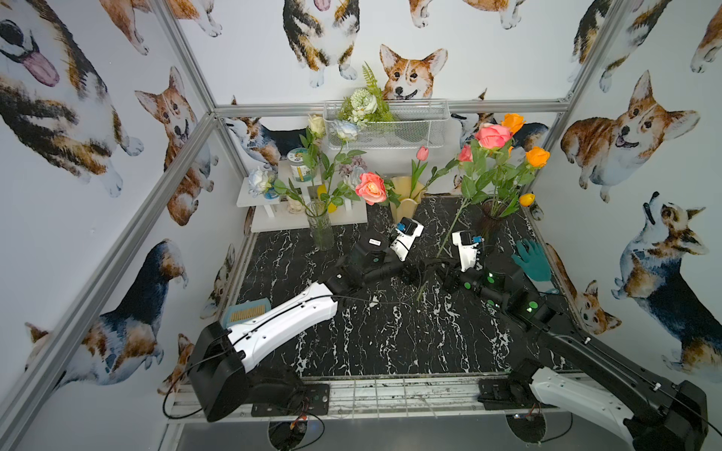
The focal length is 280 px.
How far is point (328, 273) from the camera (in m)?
0.568
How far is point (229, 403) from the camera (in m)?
0.426
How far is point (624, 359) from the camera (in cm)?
45.7
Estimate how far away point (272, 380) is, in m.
0.568
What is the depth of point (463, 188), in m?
0.646
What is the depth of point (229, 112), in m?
0.930
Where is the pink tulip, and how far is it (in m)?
(422, 153), 0.905 m
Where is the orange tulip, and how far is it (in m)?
(526, 200), 0.807 m
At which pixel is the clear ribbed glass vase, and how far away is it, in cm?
(323, 236), 101.1 cm
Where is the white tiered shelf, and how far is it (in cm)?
(299, 195), 109.7 cm
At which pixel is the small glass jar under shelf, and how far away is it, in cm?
(293, 207), 118.0 cm
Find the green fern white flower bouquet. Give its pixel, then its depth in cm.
(367, 105), 78.9 cm
